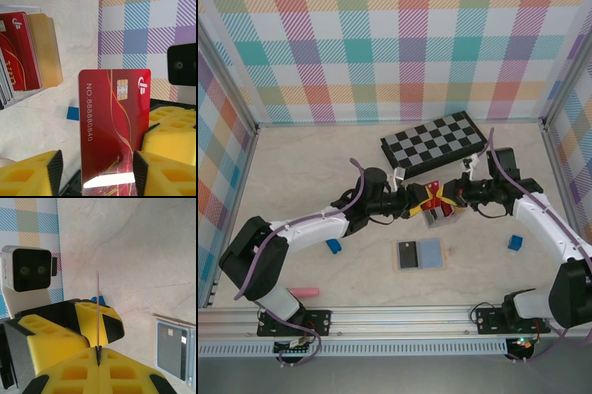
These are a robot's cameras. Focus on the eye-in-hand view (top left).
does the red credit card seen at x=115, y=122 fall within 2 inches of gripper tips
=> yes
